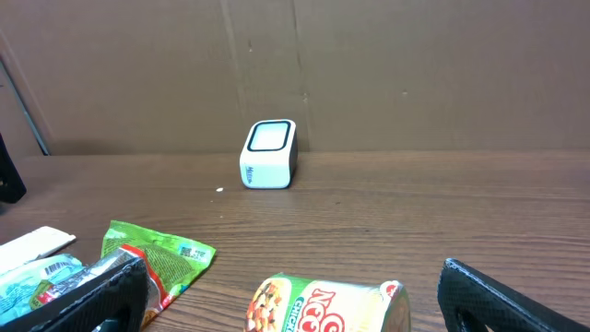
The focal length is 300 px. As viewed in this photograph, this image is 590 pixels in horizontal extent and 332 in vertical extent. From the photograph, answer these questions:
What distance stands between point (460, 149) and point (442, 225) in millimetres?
251

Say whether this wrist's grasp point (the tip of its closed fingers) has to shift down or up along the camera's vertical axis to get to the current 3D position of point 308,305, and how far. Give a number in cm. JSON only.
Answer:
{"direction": "down", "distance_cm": 6.4}

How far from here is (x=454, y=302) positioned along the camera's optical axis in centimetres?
8.5

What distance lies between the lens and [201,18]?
59.9cm

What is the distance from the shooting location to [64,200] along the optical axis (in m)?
0.60

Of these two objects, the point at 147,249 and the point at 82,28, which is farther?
the point at 82,28

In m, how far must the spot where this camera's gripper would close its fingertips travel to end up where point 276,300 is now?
0.15

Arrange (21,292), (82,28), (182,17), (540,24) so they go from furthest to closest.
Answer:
(82,28), (182,17), (540,24), (21,292)

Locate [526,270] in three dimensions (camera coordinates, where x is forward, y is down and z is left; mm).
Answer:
(304, 109, -241)

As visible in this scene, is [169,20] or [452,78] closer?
[452,78]

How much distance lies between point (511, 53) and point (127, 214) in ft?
2.28

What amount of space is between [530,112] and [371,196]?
324 mm

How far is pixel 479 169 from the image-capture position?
0.49 metres

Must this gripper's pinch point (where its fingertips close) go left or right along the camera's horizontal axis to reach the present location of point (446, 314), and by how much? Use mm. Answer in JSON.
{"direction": "right", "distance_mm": 47}

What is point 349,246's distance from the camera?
1.217 feet

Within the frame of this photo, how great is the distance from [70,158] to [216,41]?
0.58 meters

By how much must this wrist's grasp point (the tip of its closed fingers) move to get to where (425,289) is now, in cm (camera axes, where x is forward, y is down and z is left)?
(20.6, 9.1, -13.5)

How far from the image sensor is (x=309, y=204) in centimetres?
46.9

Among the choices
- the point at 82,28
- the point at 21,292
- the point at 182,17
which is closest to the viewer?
the point at 21,292

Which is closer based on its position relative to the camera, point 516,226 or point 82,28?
point 516,226

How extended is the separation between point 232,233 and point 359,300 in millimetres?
262

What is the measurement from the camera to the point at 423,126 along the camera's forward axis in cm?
57.2

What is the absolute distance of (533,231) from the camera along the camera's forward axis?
351mm

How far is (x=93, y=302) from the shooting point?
0.07 metres

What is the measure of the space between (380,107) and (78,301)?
57.4 centimetres

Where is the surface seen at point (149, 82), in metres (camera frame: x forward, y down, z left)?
(0.698, -0.193, 0.334)

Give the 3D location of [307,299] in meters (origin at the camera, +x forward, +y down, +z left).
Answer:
(0.214, 0.097, -0.011)
